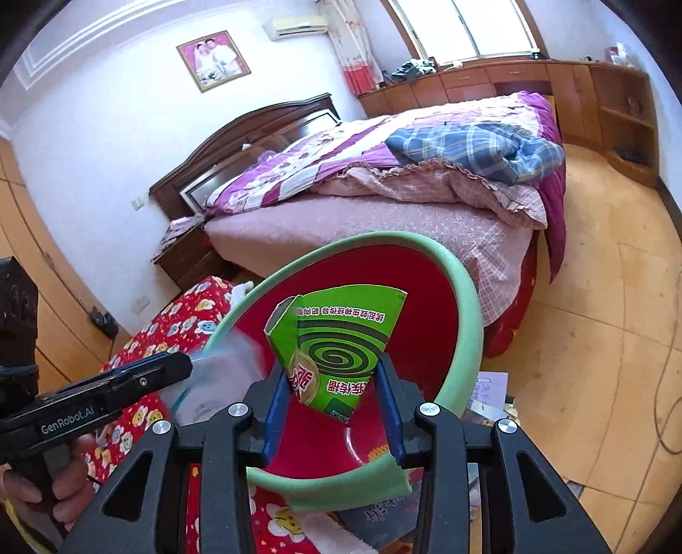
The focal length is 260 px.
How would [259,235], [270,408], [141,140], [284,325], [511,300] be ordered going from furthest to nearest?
[141,140]
[259,235]
[511,300]
[284,325]
[270,408]

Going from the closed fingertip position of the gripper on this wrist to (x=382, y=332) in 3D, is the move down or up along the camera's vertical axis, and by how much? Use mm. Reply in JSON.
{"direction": "up", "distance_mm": 19}

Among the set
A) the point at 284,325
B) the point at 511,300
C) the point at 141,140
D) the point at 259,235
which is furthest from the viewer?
the point at 141,140

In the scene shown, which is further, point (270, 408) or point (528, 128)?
point (528, 128)

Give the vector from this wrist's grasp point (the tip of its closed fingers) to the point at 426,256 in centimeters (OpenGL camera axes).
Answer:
(7.3, 6.5, -7.6)

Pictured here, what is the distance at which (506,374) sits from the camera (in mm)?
323

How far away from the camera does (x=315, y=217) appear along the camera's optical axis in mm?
775

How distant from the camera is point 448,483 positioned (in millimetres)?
47

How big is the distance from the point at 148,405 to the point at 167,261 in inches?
65.44

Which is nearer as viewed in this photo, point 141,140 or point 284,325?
point 284,325

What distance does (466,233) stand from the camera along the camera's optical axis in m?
0.391

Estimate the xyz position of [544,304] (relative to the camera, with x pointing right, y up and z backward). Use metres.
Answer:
(0.690, -0.044, -0.668)

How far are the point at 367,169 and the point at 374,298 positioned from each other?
2.041 feet

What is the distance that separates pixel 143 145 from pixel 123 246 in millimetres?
846

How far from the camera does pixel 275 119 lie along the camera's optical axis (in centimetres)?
210.4

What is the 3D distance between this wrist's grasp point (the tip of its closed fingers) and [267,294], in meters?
0.182

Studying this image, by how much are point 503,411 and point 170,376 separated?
15.31 inches

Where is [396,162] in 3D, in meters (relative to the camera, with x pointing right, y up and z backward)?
(0.155, 0.327, -0.599)

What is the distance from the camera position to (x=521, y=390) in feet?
1.755

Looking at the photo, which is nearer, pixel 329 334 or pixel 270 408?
pixel 270 408

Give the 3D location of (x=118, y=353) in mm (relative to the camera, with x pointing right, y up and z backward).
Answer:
(-512, -149, -453)

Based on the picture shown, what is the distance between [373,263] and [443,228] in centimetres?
23.8

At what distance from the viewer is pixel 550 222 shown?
0.423m

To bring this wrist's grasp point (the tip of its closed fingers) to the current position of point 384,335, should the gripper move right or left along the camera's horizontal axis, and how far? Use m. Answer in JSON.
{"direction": "right", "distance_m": 0.020}

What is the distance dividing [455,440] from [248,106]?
8.893 ft

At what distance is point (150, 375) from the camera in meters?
0.118

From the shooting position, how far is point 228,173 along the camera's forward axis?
189.5cm
